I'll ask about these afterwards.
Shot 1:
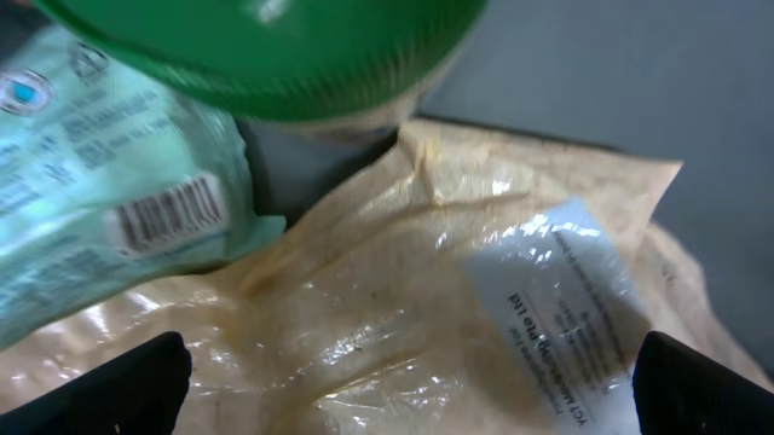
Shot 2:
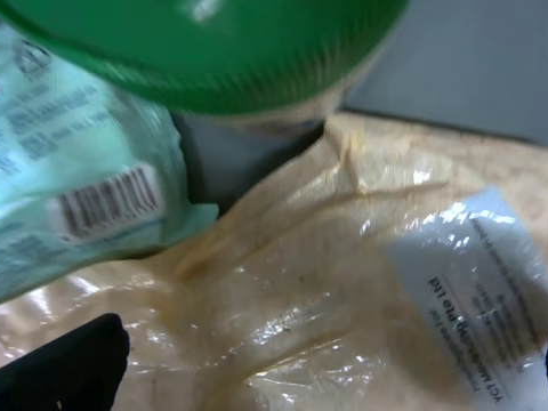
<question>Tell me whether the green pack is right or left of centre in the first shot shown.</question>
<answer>left</answer>
